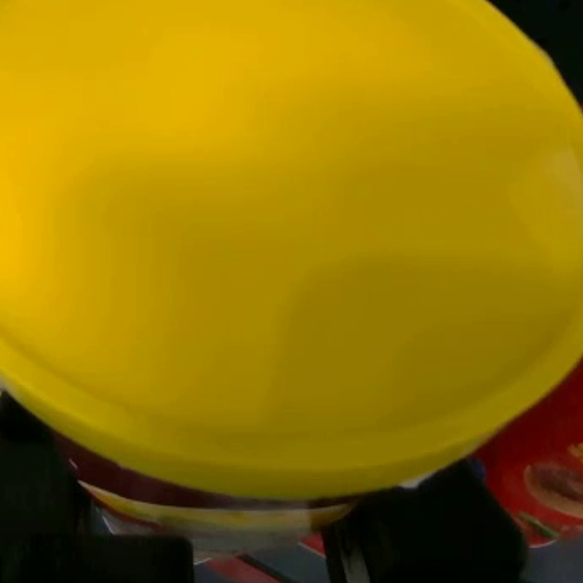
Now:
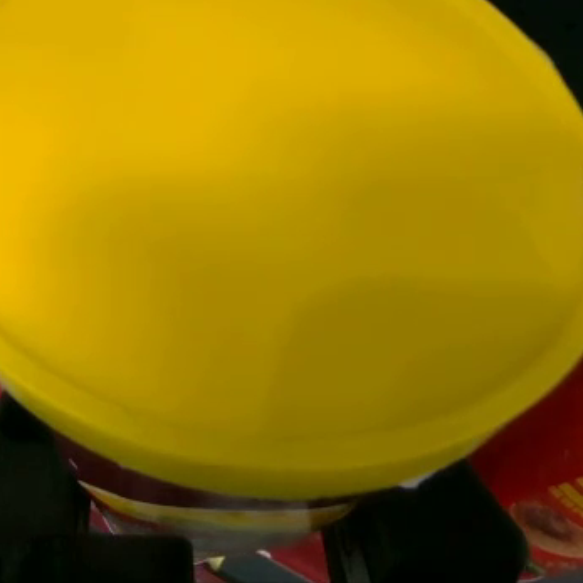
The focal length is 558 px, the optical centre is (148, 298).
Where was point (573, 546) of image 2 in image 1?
out of view
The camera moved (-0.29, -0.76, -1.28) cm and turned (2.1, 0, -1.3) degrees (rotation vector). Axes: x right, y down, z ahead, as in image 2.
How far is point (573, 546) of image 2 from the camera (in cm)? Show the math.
In image 1: out of view, so can't triangulate
Depth by eye ≈ 20.6 cm
